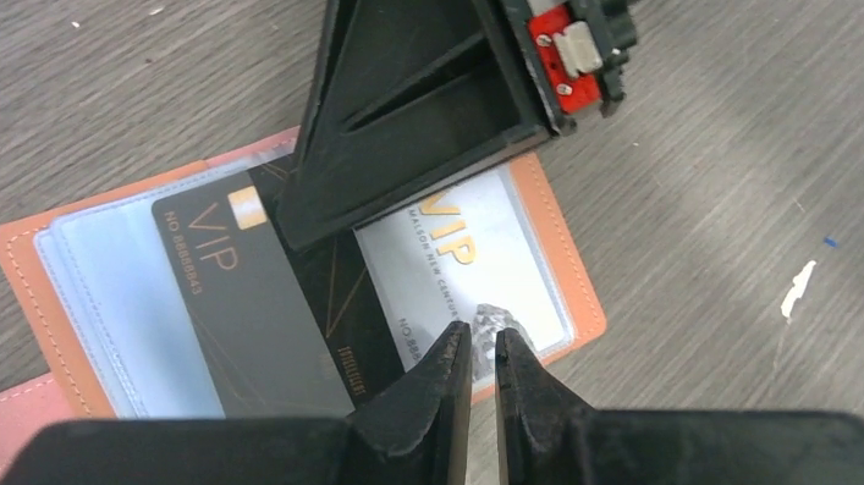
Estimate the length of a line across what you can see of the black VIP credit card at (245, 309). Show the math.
Real size ≈ 3.1 cm
Edges: (194, 329), (300, 288)
Size in pixels = sqrt((300 - 194)^2 + (329 - 288)^2) = 114 px
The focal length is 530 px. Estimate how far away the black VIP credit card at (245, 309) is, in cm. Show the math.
Distance from the camera = focal length * real size / size in pixels = 530 * 3.1 / 114 = 14.4 cm
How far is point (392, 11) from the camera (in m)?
0.123
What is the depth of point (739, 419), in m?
0.035
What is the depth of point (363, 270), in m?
0.159
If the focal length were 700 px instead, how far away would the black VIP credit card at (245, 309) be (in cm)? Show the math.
Distance from the camera = focal length * real size / size in pixels = 700 * 3.1 / 114 = 19.0 cm
